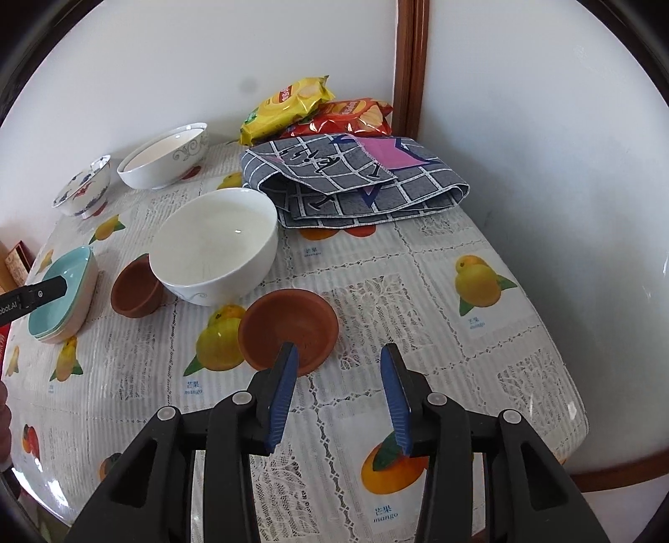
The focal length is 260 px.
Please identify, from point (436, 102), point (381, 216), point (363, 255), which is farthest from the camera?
point (436, 102)

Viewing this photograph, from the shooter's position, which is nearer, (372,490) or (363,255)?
(372,490)

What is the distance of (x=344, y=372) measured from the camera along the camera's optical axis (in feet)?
0.613

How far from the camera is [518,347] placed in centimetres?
19.1

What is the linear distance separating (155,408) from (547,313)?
0.522 meters

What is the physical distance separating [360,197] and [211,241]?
171mm

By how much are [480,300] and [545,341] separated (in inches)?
3.44

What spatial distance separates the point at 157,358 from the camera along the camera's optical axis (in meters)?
0.187

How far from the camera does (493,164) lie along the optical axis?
1.164 feet

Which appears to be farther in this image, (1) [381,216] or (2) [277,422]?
(1) [381,216]

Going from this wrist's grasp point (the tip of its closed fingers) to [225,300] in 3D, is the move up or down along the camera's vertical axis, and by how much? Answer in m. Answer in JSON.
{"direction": "up", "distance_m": 0.024}

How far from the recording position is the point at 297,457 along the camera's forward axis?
14.8 cm

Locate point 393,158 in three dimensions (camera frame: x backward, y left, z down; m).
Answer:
(-0.314, -0.073, -0.172)

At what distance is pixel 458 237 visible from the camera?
10.83 inches

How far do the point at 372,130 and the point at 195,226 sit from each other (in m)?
0.303

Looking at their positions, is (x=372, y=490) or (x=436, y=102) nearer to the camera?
(x=372, y=490)

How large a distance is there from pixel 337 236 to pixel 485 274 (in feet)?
0.538

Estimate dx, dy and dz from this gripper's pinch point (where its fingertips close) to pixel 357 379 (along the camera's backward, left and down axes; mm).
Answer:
(-54, -12, 34)

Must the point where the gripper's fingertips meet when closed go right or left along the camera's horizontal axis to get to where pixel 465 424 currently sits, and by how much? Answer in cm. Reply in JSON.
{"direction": "right", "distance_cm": 3.7}

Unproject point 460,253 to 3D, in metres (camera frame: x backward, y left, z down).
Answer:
(-0.261, -0.133, -0.035)

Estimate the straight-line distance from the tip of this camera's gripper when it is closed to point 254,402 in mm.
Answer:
62

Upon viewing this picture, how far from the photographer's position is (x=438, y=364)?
0.620ft

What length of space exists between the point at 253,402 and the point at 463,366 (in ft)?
0.568

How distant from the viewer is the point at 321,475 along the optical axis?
0.141m

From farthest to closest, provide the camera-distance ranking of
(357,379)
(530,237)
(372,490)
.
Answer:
(530,237), (357,379), (372,490)

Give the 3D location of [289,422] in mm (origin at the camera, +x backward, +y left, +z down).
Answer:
(-165, 36, 99)

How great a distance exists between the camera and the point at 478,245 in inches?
10.54
